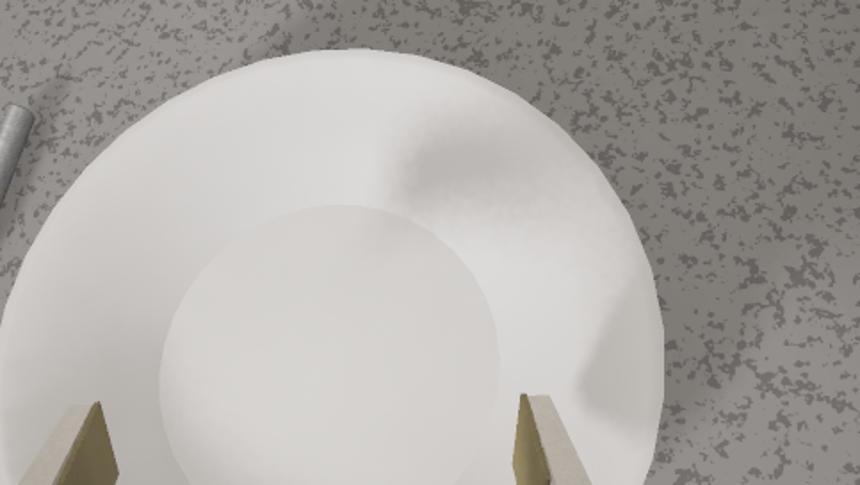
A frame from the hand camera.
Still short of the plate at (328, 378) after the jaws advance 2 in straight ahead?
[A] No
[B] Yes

A

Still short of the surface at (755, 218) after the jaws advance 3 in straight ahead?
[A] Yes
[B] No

B

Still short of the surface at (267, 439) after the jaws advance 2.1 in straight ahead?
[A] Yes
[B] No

B

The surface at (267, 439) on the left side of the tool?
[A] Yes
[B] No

A

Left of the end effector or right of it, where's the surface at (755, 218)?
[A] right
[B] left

A

